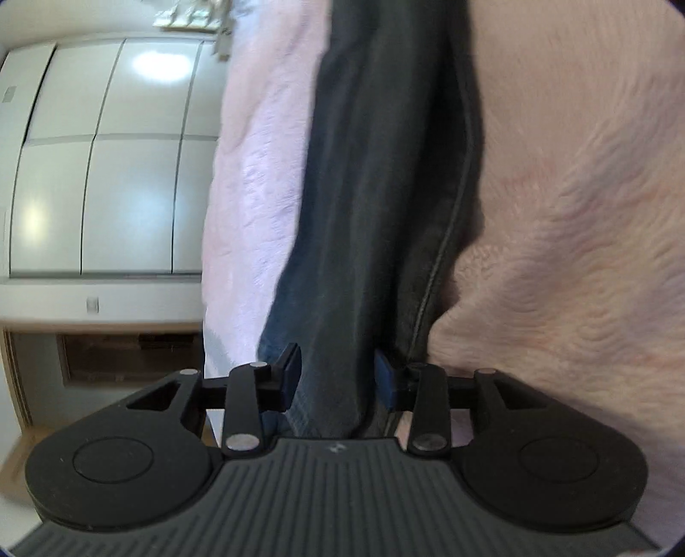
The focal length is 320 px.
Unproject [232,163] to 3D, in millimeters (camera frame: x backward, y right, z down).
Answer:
(-652, -241, -257)

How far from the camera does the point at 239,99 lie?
2.210 feet

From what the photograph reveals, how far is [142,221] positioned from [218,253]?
121.0 cm

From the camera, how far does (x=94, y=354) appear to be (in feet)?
6.804

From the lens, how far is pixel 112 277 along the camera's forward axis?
4.864 ft

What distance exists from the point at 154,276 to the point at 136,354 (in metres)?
1.193

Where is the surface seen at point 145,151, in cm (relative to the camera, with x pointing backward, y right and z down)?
(-151.9, -115.7, -75.1)

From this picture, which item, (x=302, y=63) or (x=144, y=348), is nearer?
(x=302, y=63)

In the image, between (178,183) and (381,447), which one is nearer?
(381,447)

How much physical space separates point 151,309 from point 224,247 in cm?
124.5

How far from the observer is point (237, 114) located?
0.673m

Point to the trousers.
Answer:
(377, 193)

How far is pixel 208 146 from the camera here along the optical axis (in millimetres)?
1691

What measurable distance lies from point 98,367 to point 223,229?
238.8cm

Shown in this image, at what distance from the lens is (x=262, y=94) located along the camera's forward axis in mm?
458

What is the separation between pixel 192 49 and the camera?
5.107 feet

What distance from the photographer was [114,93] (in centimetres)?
136.6

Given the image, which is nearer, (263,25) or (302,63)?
(302,63)
